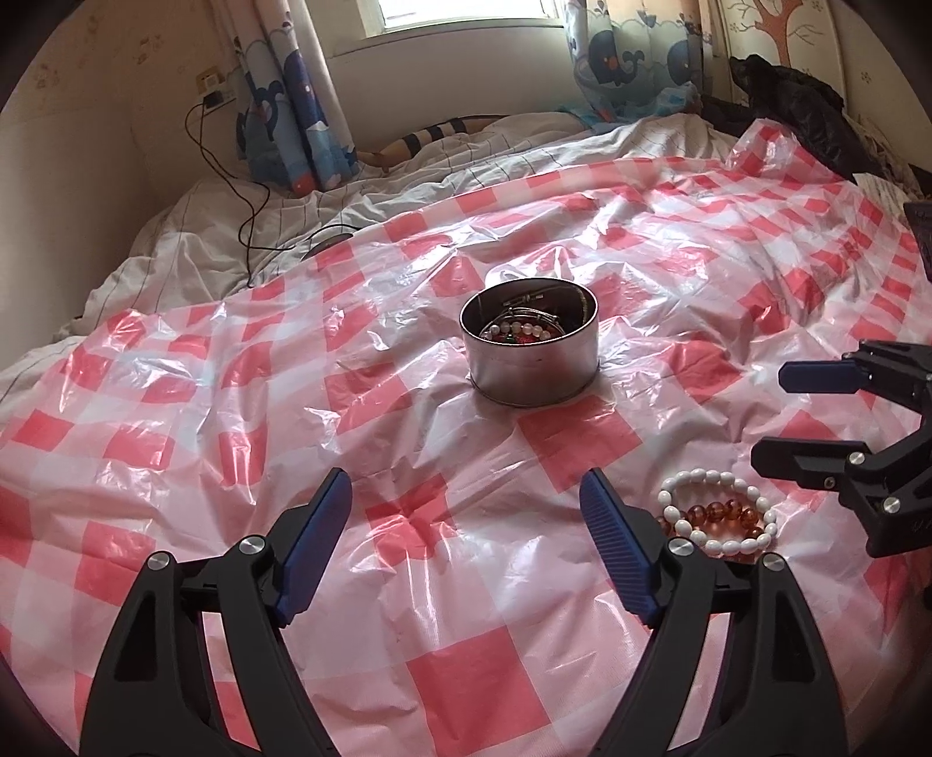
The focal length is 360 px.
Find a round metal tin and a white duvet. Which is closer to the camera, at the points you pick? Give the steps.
Round metal tin: at (532, 357), depth ≈ 21.5 cm
White duvet: at (193, 245), depth ≈ 47.7 cm
Depths: 21.5 < 47.7
Closer: round metal tin
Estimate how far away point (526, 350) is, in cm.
21.2
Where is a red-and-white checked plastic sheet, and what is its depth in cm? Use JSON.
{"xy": [233, 408], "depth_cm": 26.8}
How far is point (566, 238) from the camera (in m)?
0.404
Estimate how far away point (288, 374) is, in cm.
28.6
